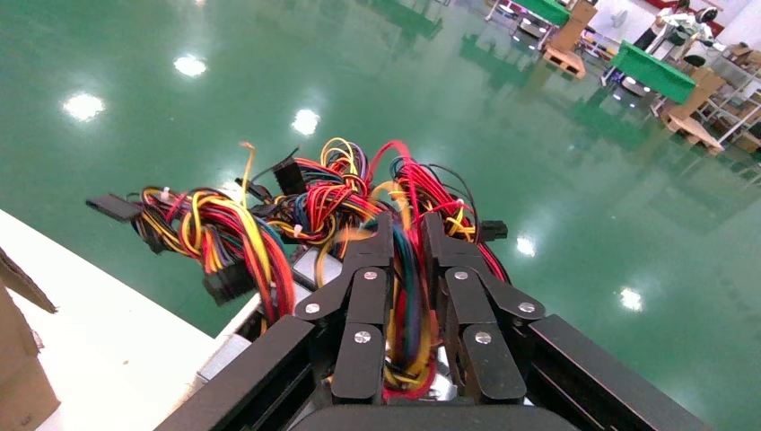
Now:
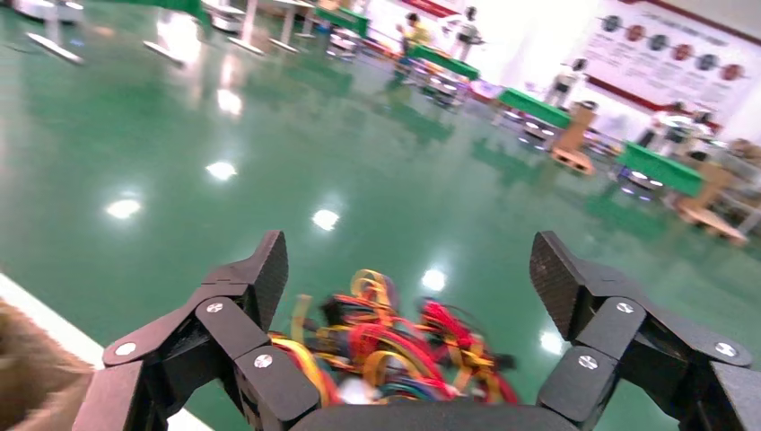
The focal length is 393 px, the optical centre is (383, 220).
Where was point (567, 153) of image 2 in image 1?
[560, 53]
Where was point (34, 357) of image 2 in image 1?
out of view
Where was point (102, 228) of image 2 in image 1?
[54, 118]
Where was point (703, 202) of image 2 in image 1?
[689, 110]
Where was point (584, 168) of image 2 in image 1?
[576, 71]
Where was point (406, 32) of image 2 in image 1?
out of view
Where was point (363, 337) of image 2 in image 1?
[323, 201]
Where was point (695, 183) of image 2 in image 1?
[686, 90]
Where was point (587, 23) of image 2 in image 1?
out of view
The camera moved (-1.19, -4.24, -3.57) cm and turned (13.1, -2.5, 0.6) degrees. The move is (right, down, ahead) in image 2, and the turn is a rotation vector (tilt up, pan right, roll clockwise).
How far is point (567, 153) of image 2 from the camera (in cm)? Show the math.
In image 1: (560, 53)
Lens distortion: small
Without the rotation = (560, 53) rotated by (-13.1, 2.5, -0.6) degrees = (567, 147)
Shift in y = 147 - 153 = -6 px, too small to triangulate
Depth ≈ 342.7 cm
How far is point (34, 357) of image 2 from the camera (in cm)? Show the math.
In image 1: out of view, so can't triangulate
Depth ≈ 31.1 cm
